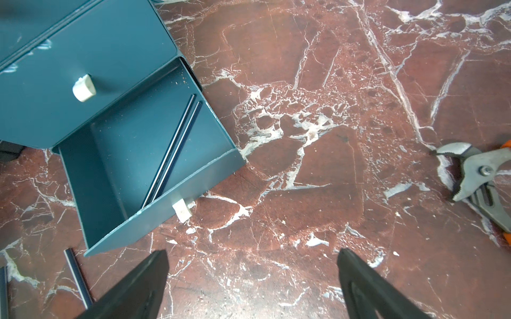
| the teal drawer at [112, 153] side relative to gripper (left/right) | left |
| depth at the teal drawer at [112, 153] (cm) | 27.6 |
